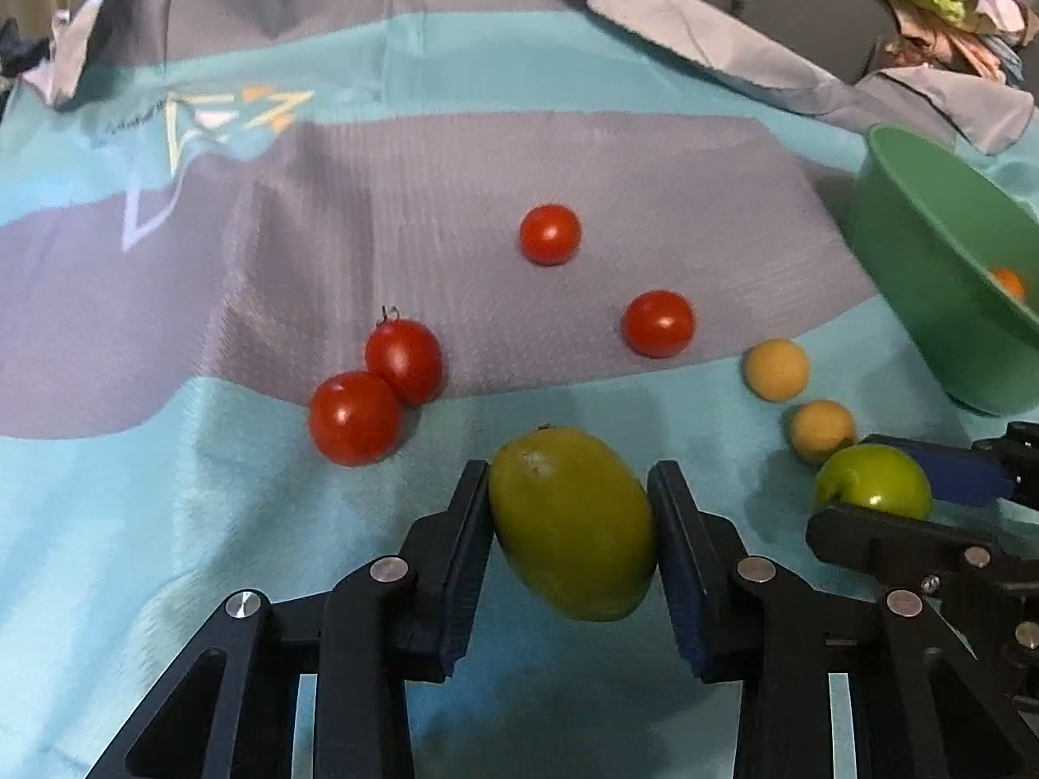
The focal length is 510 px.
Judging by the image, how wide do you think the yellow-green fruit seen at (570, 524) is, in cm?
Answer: roughly 3.3cm
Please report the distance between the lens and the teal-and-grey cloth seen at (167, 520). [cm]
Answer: 10.2cm.
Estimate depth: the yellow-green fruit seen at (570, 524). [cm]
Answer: Looks like 9.4cm.
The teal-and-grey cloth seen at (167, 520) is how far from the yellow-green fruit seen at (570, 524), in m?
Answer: It's about 0.116m.
